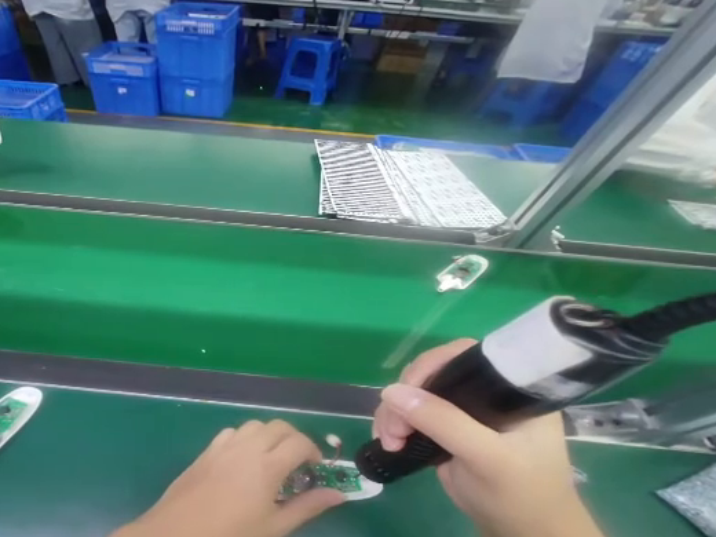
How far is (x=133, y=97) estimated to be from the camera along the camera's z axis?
2.55 m

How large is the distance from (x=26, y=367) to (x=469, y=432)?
1.193ft

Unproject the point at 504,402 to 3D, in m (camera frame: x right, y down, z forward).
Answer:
(0.059, 0.076, 0.197)

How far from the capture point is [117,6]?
2726mm

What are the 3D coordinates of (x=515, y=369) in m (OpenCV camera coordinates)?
(0.055, 0.051, 0.174)

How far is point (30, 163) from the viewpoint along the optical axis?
2.214 ft

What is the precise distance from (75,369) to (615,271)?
144.9cm

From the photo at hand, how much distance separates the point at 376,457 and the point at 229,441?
0.359 feet

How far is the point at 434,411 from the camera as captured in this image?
7.63 inches

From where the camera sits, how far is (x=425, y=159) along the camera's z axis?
0.93m

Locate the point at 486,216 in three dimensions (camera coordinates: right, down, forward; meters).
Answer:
(0.181, -0.100, 0.753)

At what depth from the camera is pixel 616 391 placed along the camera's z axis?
0.43 metres

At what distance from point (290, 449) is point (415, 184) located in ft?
2.13

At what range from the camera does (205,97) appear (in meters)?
2.77

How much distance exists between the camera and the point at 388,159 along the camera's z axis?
88.2cm

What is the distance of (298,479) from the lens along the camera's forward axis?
0.30 m
